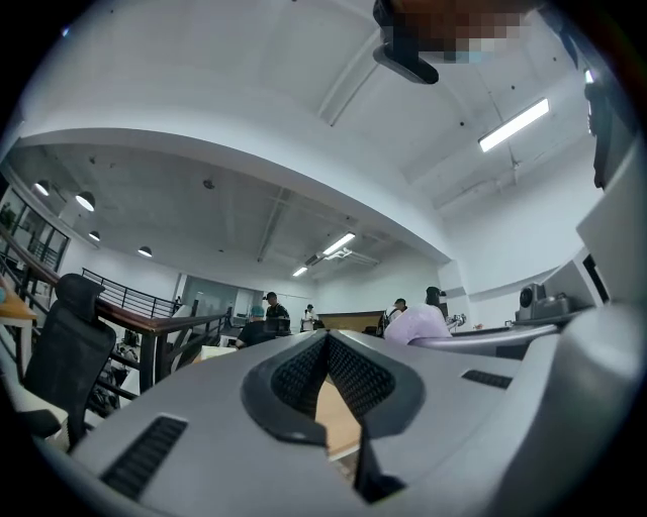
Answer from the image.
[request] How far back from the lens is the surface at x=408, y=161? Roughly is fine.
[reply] 2.1 m.
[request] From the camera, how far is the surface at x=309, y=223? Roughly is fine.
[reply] 3.8 m.
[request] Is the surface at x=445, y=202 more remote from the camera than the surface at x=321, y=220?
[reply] No.
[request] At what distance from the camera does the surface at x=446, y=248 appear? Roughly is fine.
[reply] 2.3 m.
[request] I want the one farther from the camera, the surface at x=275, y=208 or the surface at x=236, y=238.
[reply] The surface at x=236, y=238.
